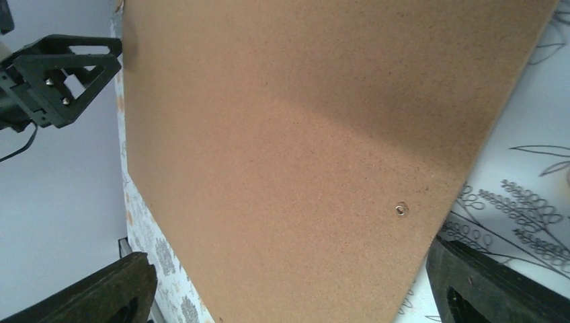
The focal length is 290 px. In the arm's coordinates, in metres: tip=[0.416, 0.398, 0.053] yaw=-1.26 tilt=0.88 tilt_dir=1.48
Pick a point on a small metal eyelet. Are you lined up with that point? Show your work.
Small metal eyelet: pixel (400, 209)
Going straight down, the gripper lands at: (362, 236)
Error right in the picture ≈ 0.017 m
Error up in the picture ≈ 0.016 m
Picture right, in the arm's axes = (cos(yaw), sin(yaw)) = (cos(-1.26), sin(-1.26)) = (0.306, -0.952)
Picture up, in the arm's axes = (-sin(yaw), cos(yaw)) = (0.952, 0.306)
Move = error right × picture right + error up × picture up = 0.017 × (0.306, -0.952) + 0.016 × (0.952, 0.306) = (0.020, -0.011) m
New position = tip + move = (0.416, 0.398) + (0.020, -0.011) = (0.436, 0.387) m
Length of the move = √(0.020² + (-0.011)²) = 0.023 m
Lined up (within 0.02 m)? 0.023 ≥ 0.02, so no
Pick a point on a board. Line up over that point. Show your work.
Board: pixel (302, 134)
Going straight down, the gripper lands at: (362, 236)
Error right in the picture ≈ -0.034 m
Error up in the picture ≈ 0.041 m
Picture right, in the arm's axes = (cos(yaw), sin(yaw)) = (cos(-1.26), sin(-1.26)) = (0.306, -0.952)
Picture up, in the arm's axes = (-sin(yaw), cos(yaw)) = (0.952, 0.306)
Move = error right × picture right + error up × picture up = -0.034 × (0.306, -0.952) + 0.041 × (0.952, 0.306) = (0.029, 0.045) m
New position = tip + move = (0.416, 0.398) + (0.029, 0.045) = (0.445, 0.443) m
Length of the move = √(0.029² + 0.045²) = 0.054 m
Lined up before the move (within 0.02 m)? 0.054 ≥ 0.02, so no
